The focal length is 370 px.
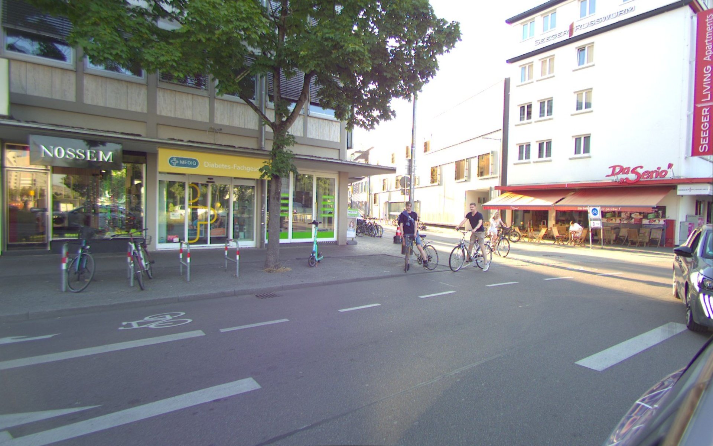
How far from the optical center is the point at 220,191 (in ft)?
56.5

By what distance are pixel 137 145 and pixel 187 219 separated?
281 centimetres

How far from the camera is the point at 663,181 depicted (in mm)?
19971

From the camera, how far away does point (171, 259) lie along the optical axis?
10.2 meters

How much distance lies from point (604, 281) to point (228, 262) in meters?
9.38

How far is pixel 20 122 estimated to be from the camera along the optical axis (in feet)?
27.1

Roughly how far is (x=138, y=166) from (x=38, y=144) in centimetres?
330

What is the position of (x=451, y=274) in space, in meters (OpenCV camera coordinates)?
(2.54, 1.37, 9.36)

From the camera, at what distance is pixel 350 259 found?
11.7m

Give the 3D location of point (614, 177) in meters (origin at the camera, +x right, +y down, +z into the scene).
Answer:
(16.05, -2.45, 22.56)

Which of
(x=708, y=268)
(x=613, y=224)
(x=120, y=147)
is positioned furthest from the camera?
(x=613, y=224)

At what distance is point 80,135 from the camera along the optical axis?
909cm

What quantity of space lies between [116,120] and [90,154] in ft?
7.04

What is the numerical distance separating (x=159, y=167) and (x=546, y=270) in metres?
11.1

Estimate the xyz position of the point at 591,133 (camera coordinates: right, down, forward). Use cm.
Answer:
(1551, -529, 2381)

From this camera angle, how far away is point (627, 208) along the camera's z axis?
19.1 m

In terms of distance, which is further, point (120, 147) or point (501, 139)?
point (501, 139)

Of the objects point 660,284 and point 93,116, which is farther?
point 93,116

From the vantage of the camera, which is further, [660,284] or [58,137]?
[58,137]

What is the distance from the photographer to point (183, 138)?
12116mm

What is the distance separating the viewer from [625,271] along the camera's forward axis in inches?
391

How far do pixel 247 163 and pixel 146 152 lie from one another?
308 cm

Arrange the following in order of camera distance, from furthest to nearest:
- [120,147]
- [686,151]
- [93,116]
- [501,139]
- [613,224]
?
1. [501,139]
2. [613,224]
3. [686,151]
4. [93,116]
5. [120,147]
